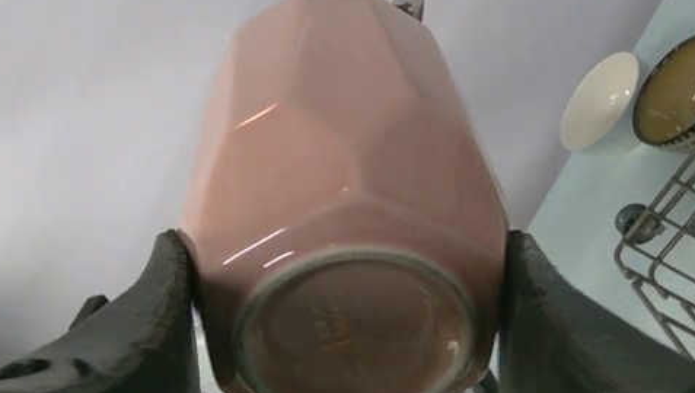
For this image, determine the depth of the pink cup at pixel column 348, row 184. In cm, please. Tell me briefly.
=> Somewhere near 11.6 centimetres.
For this image, determine the depth of the point at column 102, row 22. In cm, please. Tell me briefly.
=> Somewhere near 74.3 centimetres.
For this image, determine the depth of the point at column 506, row 281. In cm, please. Tell me briefly.
=> Somewhere near 12.4 centimetres.
For this image, determine the depth of the point at column 174, row 262. In cm, please. Tell me briefly.
=> Somewhere near 12.1 centimetres.
For this image, determine the depth of the point at column 366, row 392. In cm, please. Tell me briefly.
=> Somewhere near 12.9 centimetres.
For this image, determine the depth of the point at column 110, row 267. In cm, please. Tell me briefly.
=> Somewhere near 82.8 centimetres.
Determine whether the point at column 341, row 162 is positioned at a distance of less than 20 centimetres from the camera.
=> yes
